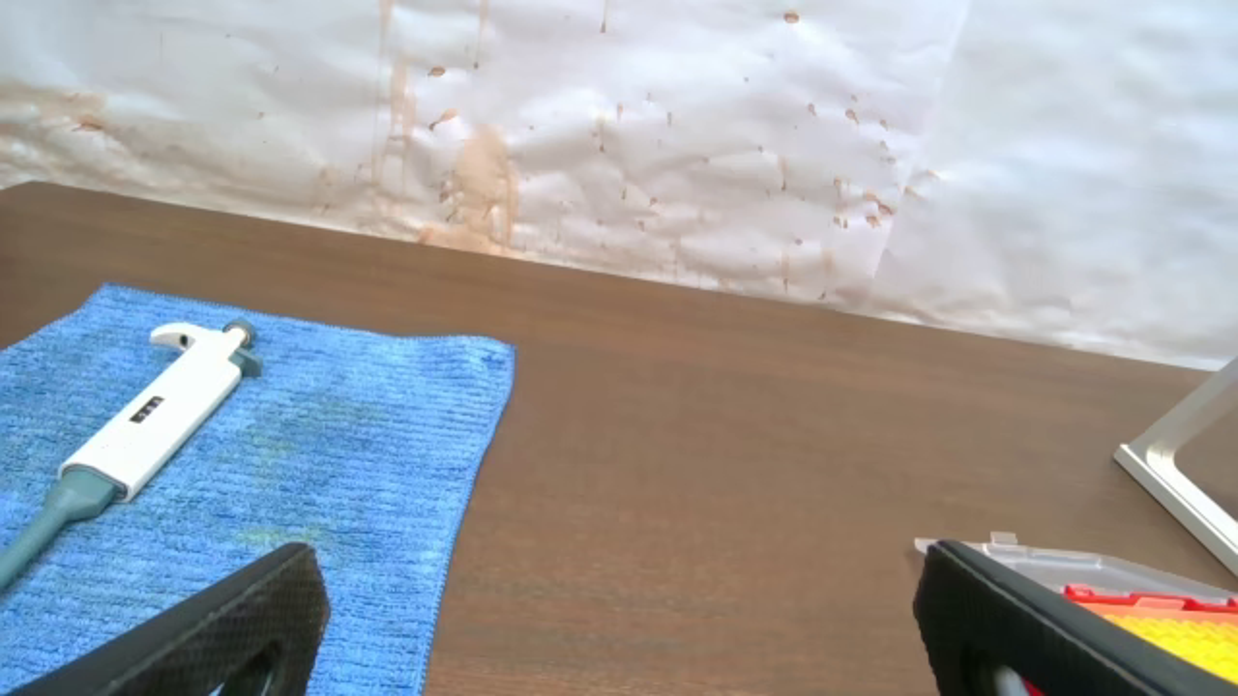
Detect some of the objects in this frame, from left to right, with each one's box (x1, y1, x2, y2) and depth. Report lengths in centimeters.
blue towel: [0, 286, 515, 694]; 35.5 cm
silver metal stand: [1114, 360, 1238, 576]; 45.5 cm

